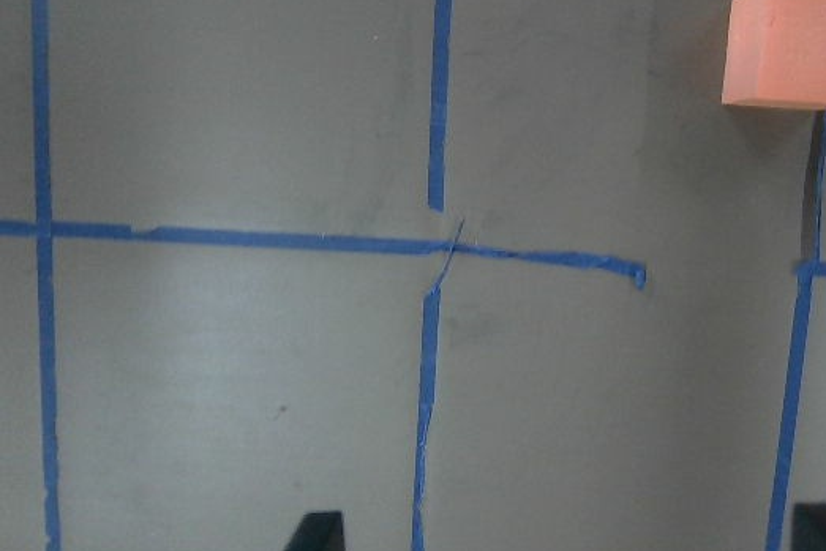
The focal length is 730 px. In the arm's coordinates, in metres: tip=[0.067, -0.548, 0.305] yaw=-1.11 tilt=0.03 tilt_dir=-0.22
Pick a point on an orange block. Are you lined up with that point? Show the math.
Orange block: pixel (798, 32)
Spot straight below the gripper: (521, 313)
Offset right in the picture ≈ 0.149 m
Offset up in the picture ≈ 0.157 m
Picture right, in the arm's axes = (cos(yaw), sin(yaw)) = (cos(-1.11), sin(-1.11)) = (0.445, -0.896)
Picture up, in the arm's axes = (-sin(yaw), cos(yaw)) = (0.896, 0.445)
Move = offset right * picture right + offset up * picture up = 0.149 * (0.445, -0.896) + 0.157 * (0.896, 0.445) = (0.207, -0.064) m
Goal = tip + move = (0.067, -0.548) + (0.207, -0.064) = (0.274, -0.612) m
Length of the move = sqrt(0.207^2 + (-0.064)^2) = 0.217 m
Lined up (within 0.02 m)? 0.217 >= 0.02, so no
